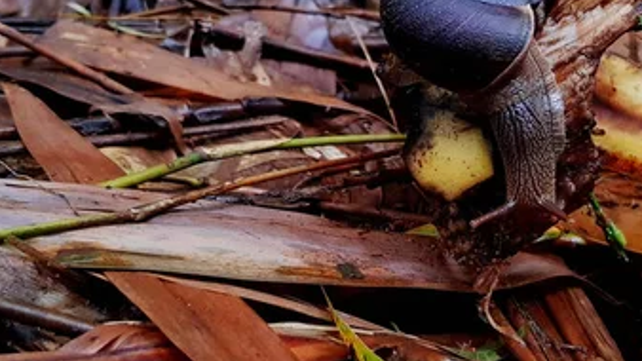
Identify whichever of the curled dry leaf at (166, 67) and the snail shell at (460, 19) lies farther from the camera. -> curled dry leaf
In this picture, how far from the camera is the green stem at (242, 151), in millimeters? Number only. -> 401
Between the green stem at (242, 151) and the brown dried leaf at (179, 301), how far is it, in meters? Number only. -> 0.068
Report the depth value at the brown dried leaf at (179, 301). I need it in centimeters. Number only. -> 34.7
